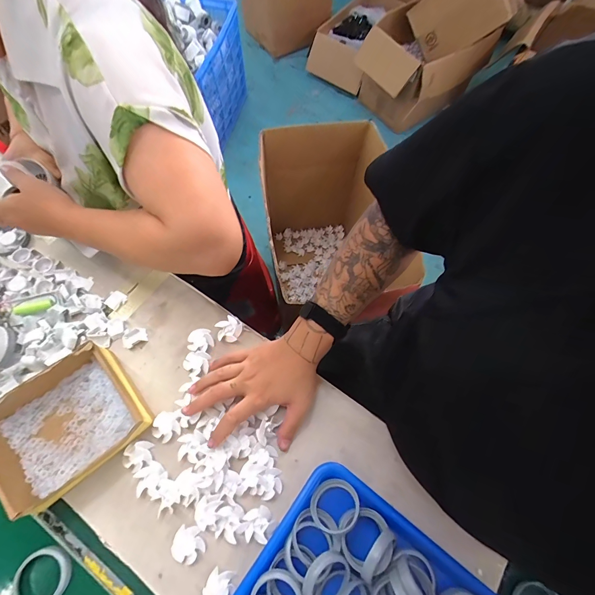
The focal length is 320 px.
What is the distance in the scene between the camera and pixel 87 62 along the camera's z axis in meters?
0.33

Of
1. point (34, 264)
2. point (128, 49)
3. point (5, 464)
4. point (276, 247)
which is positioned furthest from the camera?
point (276, 247)

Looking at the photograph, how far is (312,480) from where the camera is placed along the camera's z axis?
418mm

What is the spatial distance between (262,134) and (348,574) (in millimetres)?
1051

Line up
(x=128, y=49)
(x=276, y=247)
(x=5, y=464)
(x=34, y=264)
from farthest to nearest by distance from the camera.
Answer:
(x=276, y=247) → (x=34, y=264) → (x=5, y=464) → (x=128, y=49)

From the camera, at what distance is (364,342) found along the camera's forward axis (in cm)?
57.5

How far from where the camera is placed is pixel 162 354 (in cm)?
48.0

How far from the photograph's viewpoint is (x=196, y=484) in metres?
0.41

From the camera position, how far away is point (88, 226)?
39.6cm

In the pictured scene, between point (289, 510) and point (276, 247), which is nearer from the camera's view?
point (289, 510)

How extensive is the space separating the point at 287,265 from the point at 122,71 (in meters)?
1.14

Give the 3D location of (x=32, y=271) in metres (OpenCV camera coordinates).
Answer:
(-0.439, -0.043, 0.533)

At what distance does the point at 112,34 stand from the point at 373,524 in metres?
0.64

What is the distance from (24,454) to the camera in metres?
0.42

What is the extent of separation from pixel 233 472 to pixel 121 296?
0.32 m

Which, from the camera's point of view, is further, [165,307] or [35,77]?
[165,307]

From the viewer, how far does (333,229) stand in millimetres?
1547

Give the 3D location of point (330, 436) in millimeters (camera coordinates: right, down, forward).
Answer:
(46, 194, 447)

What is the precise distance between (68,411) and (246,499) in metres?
0.28

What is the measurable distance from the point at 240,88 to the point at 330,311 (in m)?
2.03

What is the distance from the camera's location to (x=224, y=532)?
397mm

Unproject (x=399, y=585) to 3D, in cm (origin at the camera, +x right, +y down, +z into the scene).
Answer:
(11.2, 31.6, 35.3)

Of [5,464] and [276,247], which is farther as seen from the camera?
[276,247]
